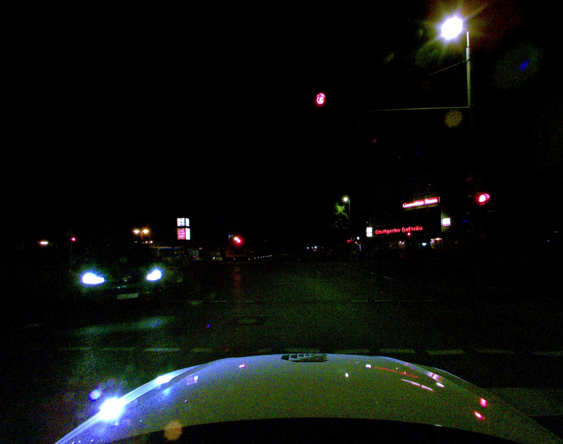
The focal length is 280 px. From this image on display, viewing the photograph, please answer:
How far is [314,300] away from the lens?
8103 mm

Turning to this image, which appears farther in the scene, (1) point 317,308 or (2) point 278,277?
(2) point 278,277

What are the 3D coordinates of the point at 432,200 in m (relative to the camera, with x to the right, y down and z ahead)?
(18.00, -2.58, 32.57)

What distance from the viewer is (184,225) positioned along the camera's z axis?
31.1 metres

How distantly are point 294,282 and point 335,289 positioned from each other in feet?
9.06

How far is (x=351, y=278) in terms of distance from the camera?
14285mm

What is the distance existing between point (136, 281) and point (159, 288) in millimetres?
666

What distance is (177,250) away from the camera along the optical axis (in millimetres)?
57466

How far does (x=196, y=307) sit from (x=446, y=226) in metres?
32.9

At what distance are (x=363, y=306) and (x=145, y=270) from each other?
6.26 m

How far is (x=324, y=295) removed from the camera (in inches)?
351

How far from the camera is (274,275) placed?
1669cm

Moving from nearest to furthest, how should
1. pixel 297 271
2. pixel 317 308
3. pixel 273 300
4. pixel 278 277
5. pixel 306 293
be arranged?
pixel 317 308 < pixel 273 300 < pixel 306 293 < pixel 278 277 < pixel 297 271

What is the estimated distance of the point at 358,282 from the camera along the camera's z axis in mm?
12646

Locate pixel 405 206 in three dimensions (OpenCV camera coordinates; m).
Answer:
(15.98, -2.02, 35.45)

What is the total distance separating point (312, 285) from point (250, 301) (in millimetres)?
4044

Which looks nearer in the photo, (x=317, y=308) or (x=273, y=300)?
(x=317, y=308)

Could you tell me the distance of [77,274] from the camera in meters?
22.8

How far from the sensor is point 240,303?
26.3 feet

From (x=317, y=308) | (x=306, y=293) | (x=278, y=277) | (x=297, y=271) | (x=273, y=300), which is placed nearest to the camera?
(x=317, y=308)

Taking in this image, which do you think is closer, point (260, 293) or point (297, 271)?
point (260, 293)

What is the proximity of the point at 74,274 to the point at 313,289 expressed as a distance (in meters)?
21.3

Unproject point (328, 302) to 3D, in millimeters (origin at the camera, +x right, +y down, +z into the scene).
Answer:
(1354, 2235, 7746)
